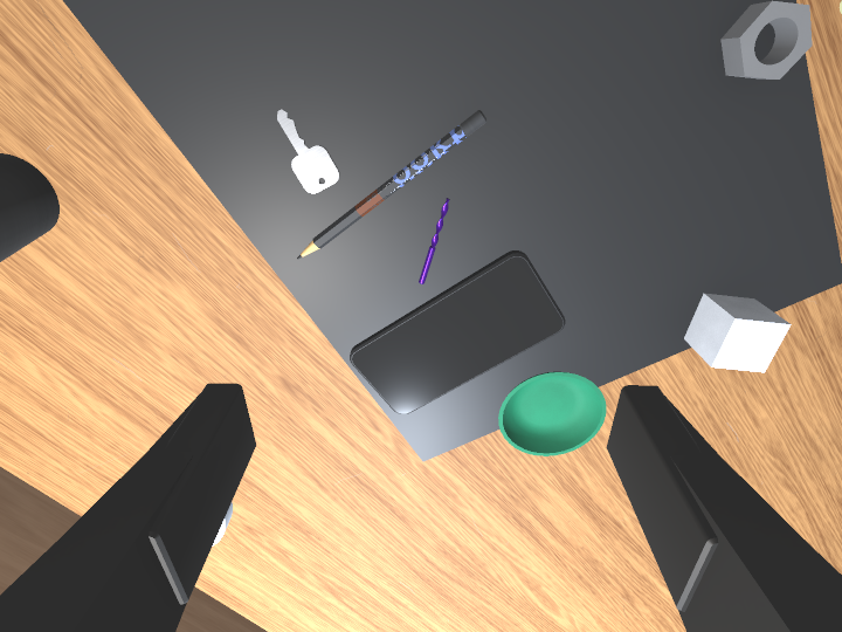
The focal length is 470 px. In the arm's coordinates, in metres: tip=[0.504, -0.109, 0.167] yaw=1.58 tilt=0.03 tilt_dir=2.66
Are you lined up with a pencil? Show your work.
Pencil: pixel (397, 181)
Going straight down, the gripper lands at: (424, 188)
Error right in the picture ~ -0.017 m
Error up in the picture ~ 0.006 m
Picture right, in the arm's axes = (cos(yaw), sin(yaw)) = (cos(1.58), sin(1.58)) = (-0.009, 1.000)
Picture up, in the arm's axes = (-sin(yaw), cos(yaw)) = (-1.000, -0.009)
Move = error right * picture right + error up * picture up = -0.017 * (-0.009, 1.000) + 0.006 * (-1.000, -0.009) = (-0.006, -0.017) m
Goal = tip + move = (0.504, -0.109) + (-0.006, -0.017) = (0.498, -0.126) m
Distance to move = sqrt((-0.006)**2 + (-0.017)**2) = 0.018 m
Lined up (within 0.02 m)? 0.018 < 0.02, so yes
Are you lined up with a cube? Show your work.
Cube: pixel (736, 332)
Going straight down, the gripper lands at: (424, 188)
Error right in the picture ~ 0.190 m
Error up in the picture ~ -0.080 m
Picture right, in the arm's axes = (cos(yaw), sin(yaw)) = (cos(1.58), sin(1.58)) = (-0.009, 1.000)
Picture up, in the arm's axes = (-sin(yaw), cos(yaw)) = (-1.000, -0.009)
Move = error right * picture right + error up * picture up = 0.190 * (-0.009, 1.000) + (-0.080) * (-1.000, -0.009) = (0.078, 0.191) m
Goal = tip + move = (0.504, -0.109) + (0.078, 0.191) = (0.582, 0.082) m
Distance to move = sqrt(0.078**2 + 0.191**2) = 0.206 m
Lined up (within 0.02 m)? 0.206 >= 0.02, so no
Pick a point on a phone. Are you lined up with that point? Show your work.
Phone: pixel (460, 334)
Going straight down, the gripper lands at: (424, 188)
Error right in the picture ~ 0.024 m
Error up in the picture ~ -0.096 m
Picture right, in the arm's axes = (cos(yaw), sin(yaw)) = (cos(1.58), sin(1.58)) = (-0.009, 1.000)
Picture up, in the arm's axes = (-sin(yaw), cos(yaw)) = (-1.000, -0.009)
Move = error right * picture right + error up * picture up = 0.024 * (-0.009, 1.000) + (-0.096) * (-1.000, -0.009) = (0.096, 0.025) m
Goal = tip + move = (0.504, -0.109) + (0.096, 0.025) = (0.600, -0.084) m
Distance to move = sqrt(0.096**2 + 0.025**2) = 0.099 m
Lined up (within 0.02 m)? 0.099 >= 0.02, so no
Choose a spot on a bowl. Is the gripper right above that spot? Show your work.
Bowl: pixel (552, 413)
Going straight down, the gripper lands at: (424, 188)
Error right in the picture ~ 0.097 m
Error up in the picture ~ -0.168 m
Picture right, in the arm's axes = (cos(yaw), sin(yaw)) = (cos(1.58), sin(1.58)) = (-0.009, 1.000)
Picture up, in the arm's axes = (-sin(yaw), cos(yaw)) = (-1.000, -0.009)
Move = error right * picture right + error up * picture up = 0.097 * (-0.009, 1.000) + (-0.168) * (-1.000, -0.009) = (0.167, 0.099) m
Goal = tip + move = (0.504, -0.109) + (0.167, 0.099) = (0.671, -0.010) m
Distance to move = sqrt(0.167**2 + 0.099**2) = 0.194 m
Lined up (within 0.02 m)? 0.194 >= 0.02, so no
